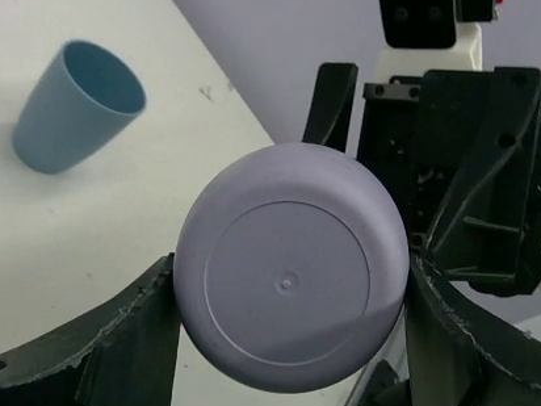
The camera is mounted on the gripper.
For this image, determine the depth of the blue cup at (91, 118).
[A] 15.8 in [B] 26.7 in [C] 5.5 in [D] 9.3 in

A

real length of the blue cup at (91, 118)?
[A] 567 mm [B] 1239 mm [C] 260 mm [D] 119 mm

D

